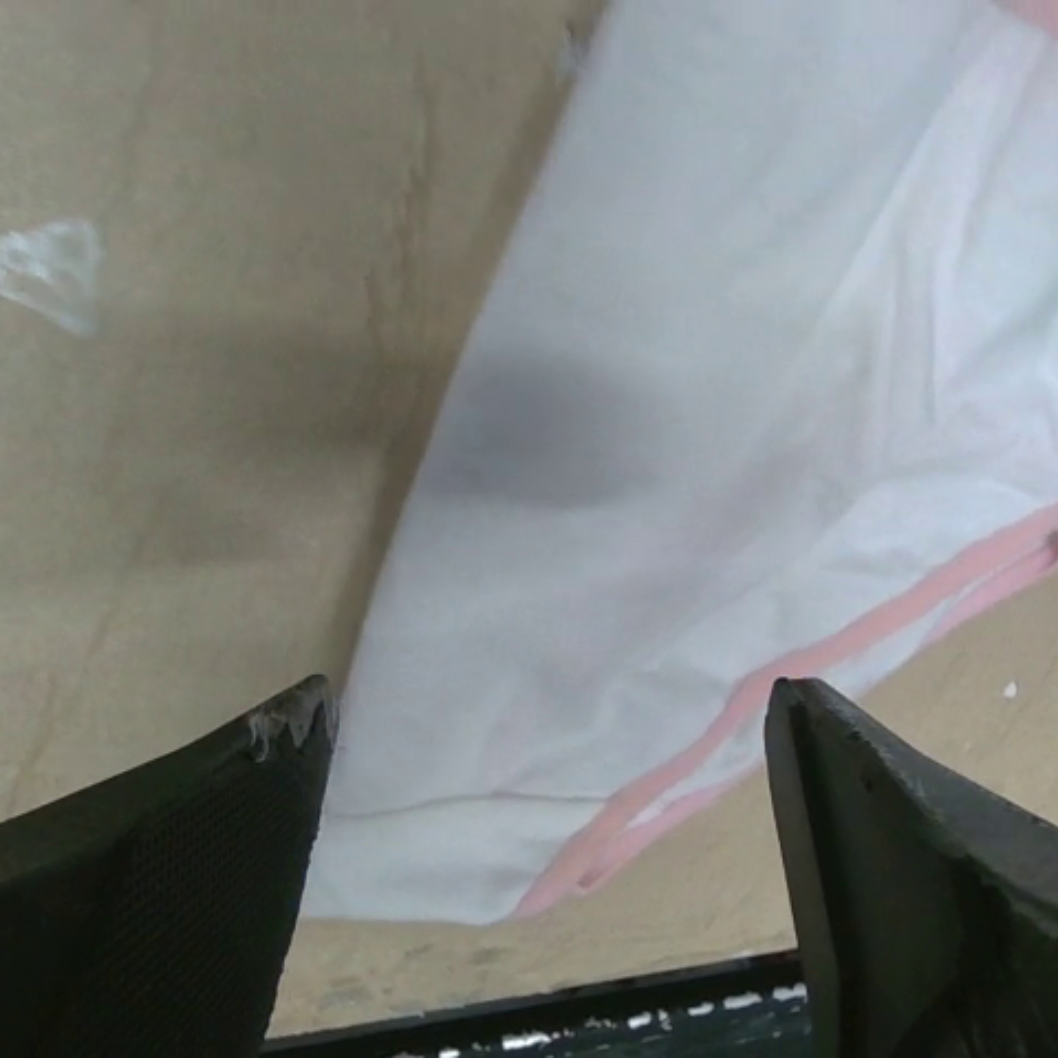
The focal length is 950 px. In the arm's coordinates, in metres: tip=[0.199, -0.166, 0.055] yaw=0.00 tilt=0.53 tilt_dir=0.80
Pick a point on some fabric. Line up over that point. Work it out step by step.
Fabric: at (882, 214)
Spot straight below the gripper: (488, 562)
Offset right in the picture: about 0.082 m
Offset up in the picture: about 0.063 m
Picture right, in the arm's axes = (cos(yaw), sin(yaw)) = (cos(0.00), sin(0.00)) = (1.000, 0.000)
Picture up, in the arm's axes = (-sin(yaw), cos(yaw)) = (0.000, 1.000)
Move = offset right * picture right + offset up * picture up = 0.082 * (1.000, 0.000) + 0.063 * (0.000, 1.000) = (0.082, 0.063) m
Target = tip + move = (0.199, -0.166) + (0.082, 0.063) = (0.281, -0.103) m
Length of the move = sqrt(0.082^2 + 0.063^2) = 0.103 m
Lined up to begin with (within 0.02 m)? 0.103 >= 0.02, so no
